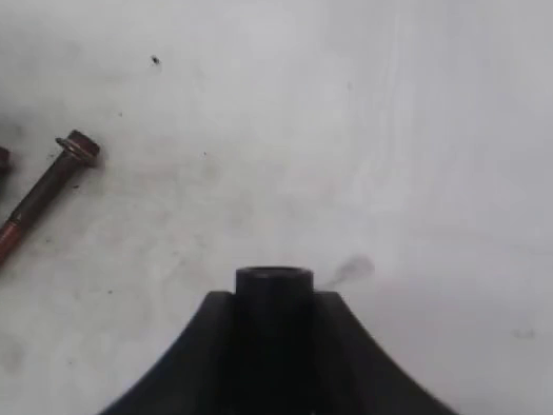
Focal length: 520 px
[INFO] Euclidean distance the spot at pixel (138, 317) to the black sleeve at (274, 349): 13.4cm
[INFO] the spot at pixel (243, 229) to the spot at pixel (96, 71) straight line: 10.7cm
[INFO] farthest of the spot at pixel (138, 317) and the black sleeve at (274, 349): The spot at pixel (138, 317)
[INFO] the spot at pixel (465, 154) z distance from camera: 26.9cm
